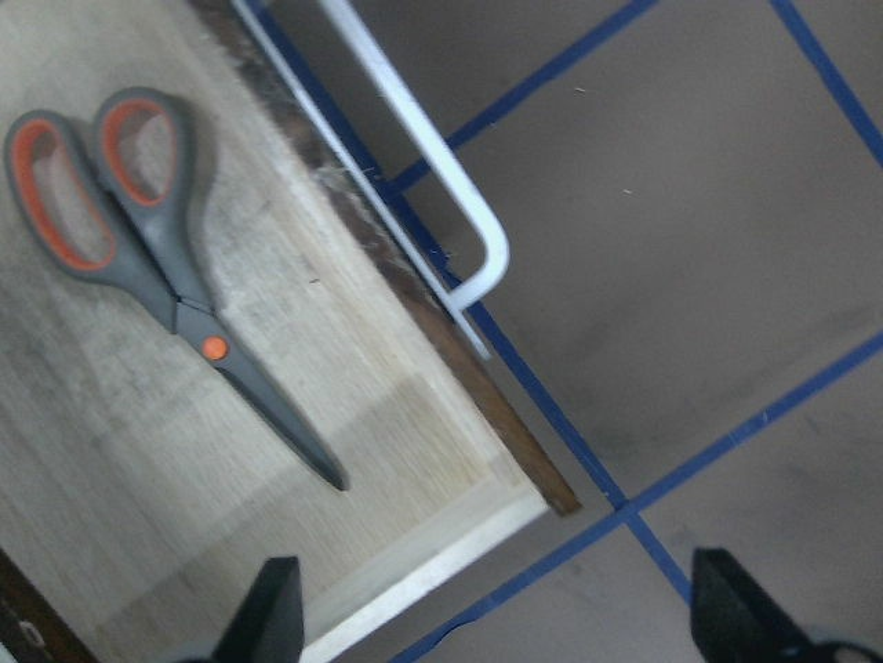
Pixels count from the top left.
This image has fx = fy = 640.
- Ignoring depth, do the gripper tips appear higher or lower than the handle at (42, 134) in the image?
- In the image, the gripper tips appear lower than the handle at (42, 134).
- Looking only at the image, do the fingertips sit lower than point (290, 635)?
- No.
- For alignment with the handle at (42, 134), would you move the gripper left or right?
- Pretty sure it's left.
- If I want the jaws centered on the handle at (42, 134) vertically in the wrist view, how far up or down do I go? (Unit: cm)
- It's 13 cm up.
